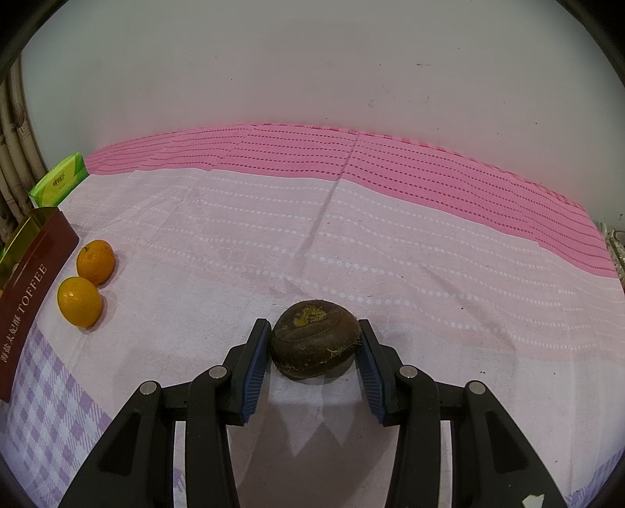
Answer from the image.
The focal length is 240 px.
[request] I need the actual distance from the spot at pixel (202,212) to the spot at pixel (132,264), not the on-screen one. Tell me briefly.
[reply] About 7.6 cm.
[request] Estimate how far from the lens the spot at pixel (202,212) is. Tell me briefly.
[reply] Roughly 19.1 cm from the viewpoint.
[request] What's the length of the vector from the spot at pixel (189,217) to the spot at pixel (350,111)? Tell me briefly.
[reply] 25.4 cm or so.
[request] Of the spot at pixel (350,111) and the spot at pixel (189,217), which is a longer way from the camera? Tell me briefly.
[reply] The spot at pixel (350,111) is deeper.
[request] Estimate, in the real 3D scene, the distance from the spot at pixel (218,263) to the spot at pixel (436,131). Tell me briefly.
[reply] Estimated: 32.0 cm.
[request] Is the spot at pixel (436,131) further back in the scene than the spot at pixel (218,263)? Reply YES or NO.
[reply] YES
